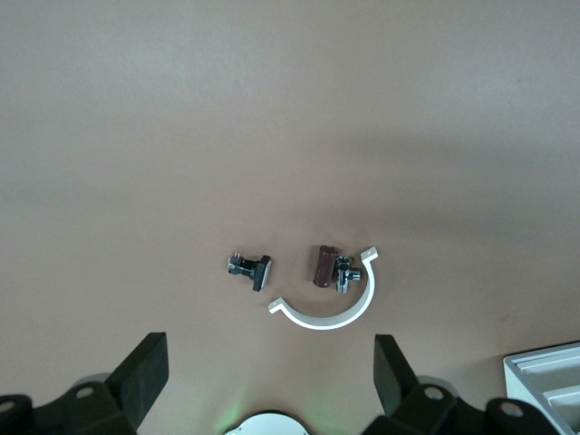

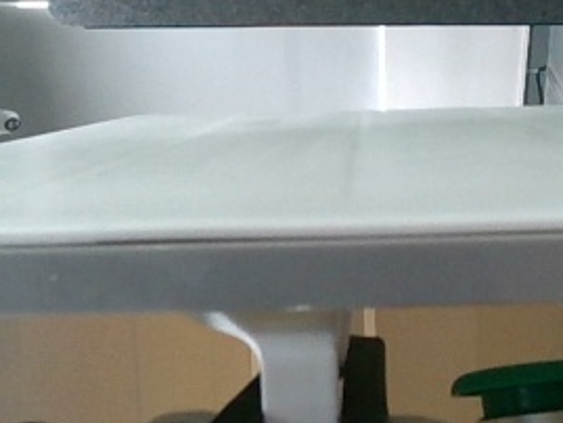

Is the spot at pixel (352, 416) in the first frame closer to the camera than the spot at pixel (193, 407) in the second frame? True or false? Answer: False
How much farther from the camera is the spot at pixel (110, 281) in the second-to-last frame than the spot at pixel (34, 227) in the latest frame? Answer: 17.9 inches
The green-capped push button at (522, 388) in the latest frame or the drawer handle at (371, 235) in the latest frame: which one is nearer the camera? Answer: The drawer handle
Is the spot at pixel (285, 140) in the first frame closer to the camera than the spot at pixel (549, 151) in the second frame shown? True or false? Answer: False
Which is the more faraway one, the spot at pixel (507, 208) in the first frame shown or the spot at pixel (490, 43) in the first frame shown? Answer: The spot at pixel (507, 208) in the first frame shown
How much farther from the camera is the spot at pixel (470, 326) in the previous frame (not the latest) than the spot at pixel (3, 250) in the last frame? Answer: 18.8 inches
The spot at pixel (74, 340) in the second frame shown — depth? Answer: 8.1 inches
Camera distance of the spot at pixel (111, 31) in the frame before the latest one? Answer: 18.1 inches
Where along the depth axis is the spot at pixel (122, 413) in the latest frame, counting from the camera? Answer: 9.3 inches
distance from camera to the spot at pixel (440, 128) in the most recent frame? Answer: 12.1 inches
